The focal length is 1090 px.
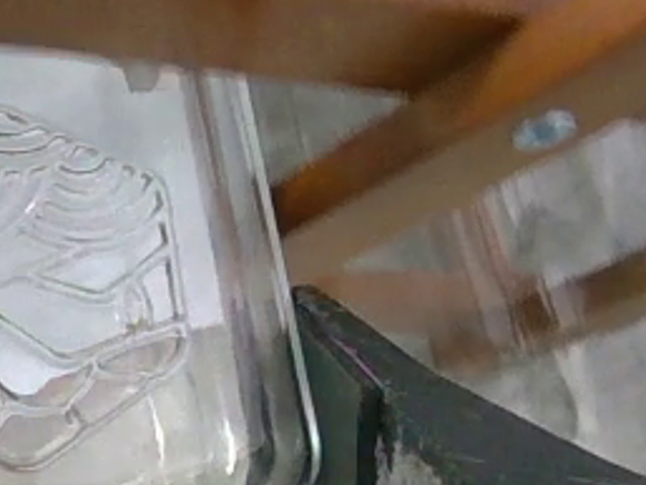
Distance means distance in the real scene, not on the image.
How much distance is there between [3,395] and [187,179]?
0.106ft

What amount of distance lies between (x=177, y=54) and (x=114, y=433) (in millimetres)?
42

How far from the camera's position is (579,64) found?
12.8 cm

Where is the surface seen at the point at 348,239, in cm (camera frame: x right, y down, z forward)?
(0.3, 0.0, 16.3)

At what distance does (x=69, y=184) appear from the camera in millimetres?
117

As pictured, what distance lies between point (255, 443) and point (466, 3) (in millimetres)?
53

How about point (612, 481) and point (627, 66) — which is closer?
point (612, 481)

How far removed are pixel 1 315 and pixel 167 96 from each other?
0.033 metres

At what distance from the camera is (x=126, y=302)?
4.49 inches

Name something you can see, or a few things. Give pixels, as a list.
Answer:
- clear wine bottle [8,255]

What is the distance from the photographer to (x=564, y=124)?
141 millimetres

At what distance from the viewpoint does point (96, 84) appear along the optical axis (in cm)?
12.2

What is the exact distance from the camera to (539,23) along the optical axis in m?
0.131

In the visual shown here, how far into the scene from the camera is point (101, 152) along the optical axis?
119 millimetres

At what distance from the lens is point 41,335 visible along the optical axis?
0.358 feet

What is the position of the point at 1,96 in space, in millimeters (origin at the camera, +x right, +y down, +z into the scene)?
(-36, -16, 118)
